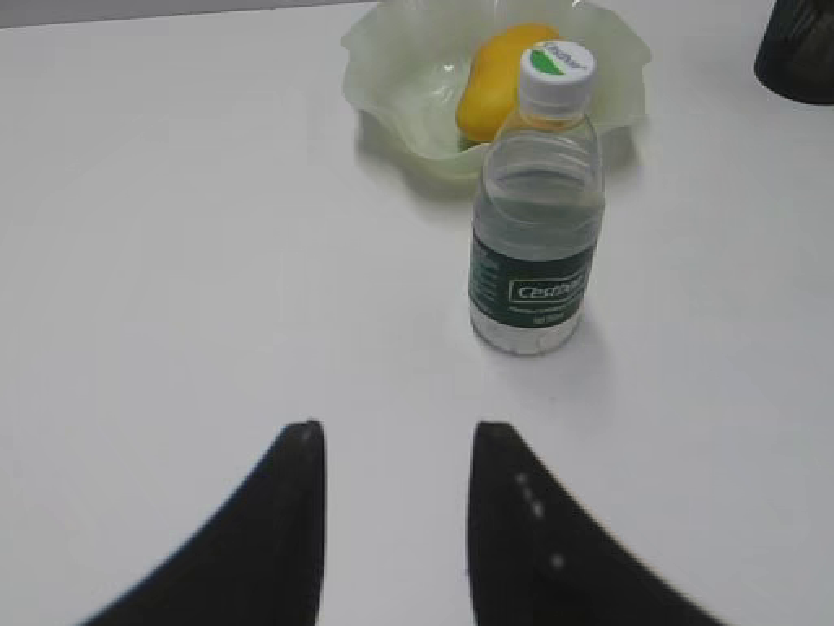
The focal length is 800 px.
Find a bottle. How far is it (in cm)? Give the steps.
Location: (542, 191)
Edge pixels: (479, 184), (602, 211)
Size in the image = sqrt((602 - 479)^2 + (211 - 184)^2) = 126 px
Physical size ≈ 5.8 cm
Distance = focal length * physical size / size in the image = 800 * 5.8 / 126 = 36.8 cm
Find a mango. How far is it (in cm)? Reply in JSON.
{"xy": [491, 93], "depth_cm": 52.7}
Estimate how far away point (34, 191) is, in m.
0.54
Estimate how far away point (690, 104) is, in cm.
58.6
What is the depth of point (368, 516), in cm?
37.5
